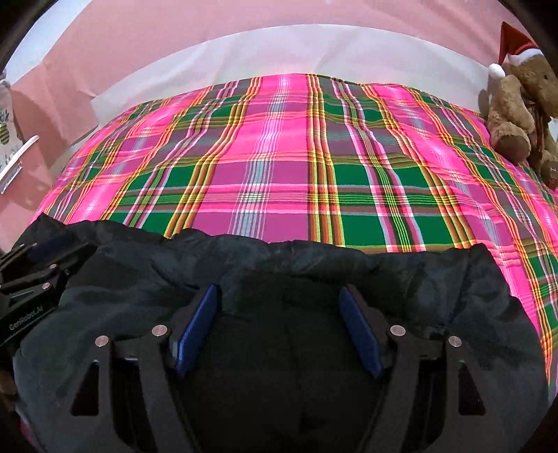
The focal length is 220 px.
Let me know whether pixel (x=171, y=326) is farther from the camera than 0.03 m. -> yes
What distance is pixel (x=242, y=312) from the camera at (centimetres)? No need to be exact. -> Approximately 11 cm.
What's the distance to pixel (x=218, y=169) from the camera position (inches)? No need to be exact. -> About 10 in.
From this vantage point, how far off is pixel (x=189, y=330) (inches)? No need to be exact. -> Estimated at 3 in.
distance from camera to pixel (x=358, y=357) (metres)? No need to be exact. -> About 0.08 m.
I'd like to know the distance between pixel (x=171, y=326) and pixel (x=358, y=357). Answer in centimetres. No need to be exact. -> Straight line: 8 cm.
